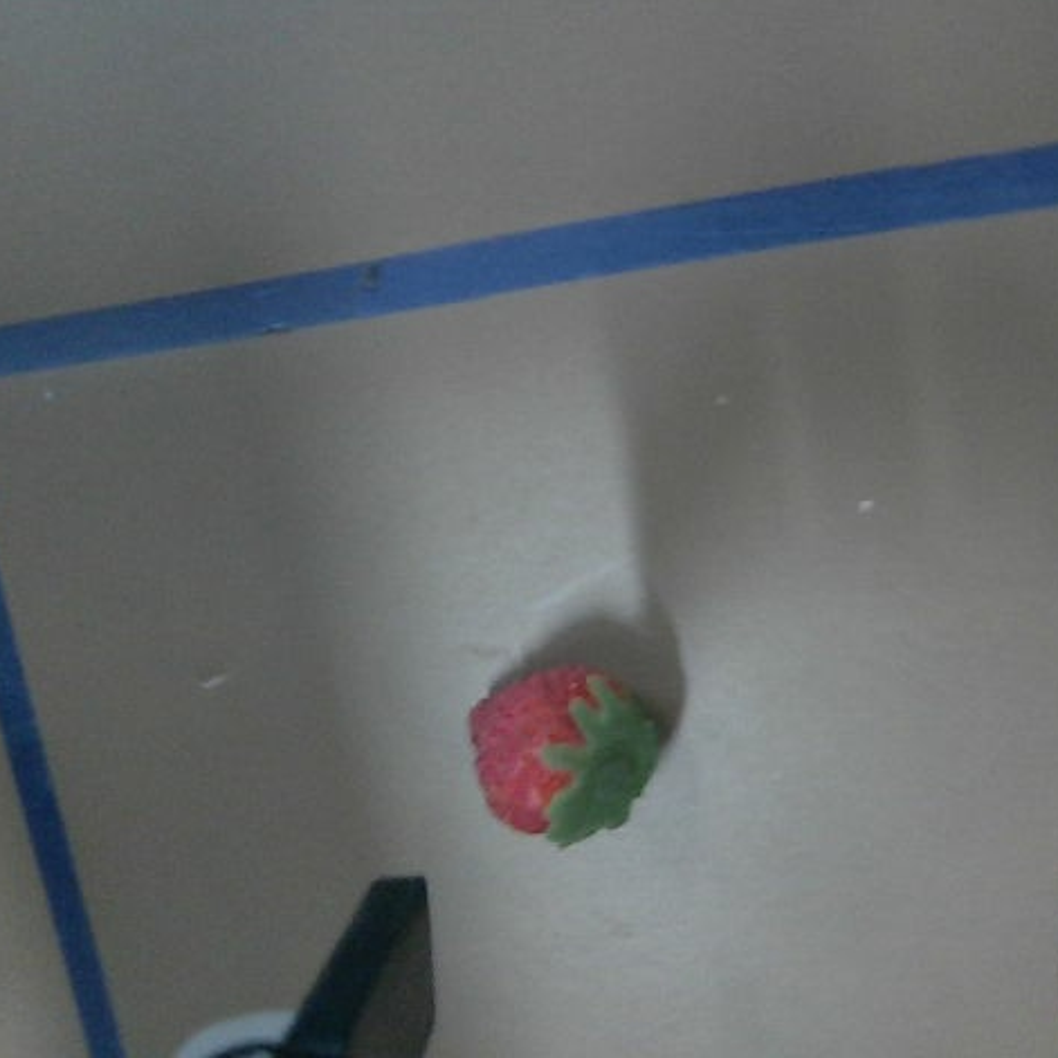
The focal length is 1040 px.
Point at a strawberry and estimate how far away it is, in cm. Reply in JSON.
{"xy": [564, 744], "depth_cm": 17.7}
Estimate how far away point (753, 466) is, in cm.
18.8
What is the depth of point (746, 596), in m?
0.193
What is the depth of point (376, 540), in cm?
20.3
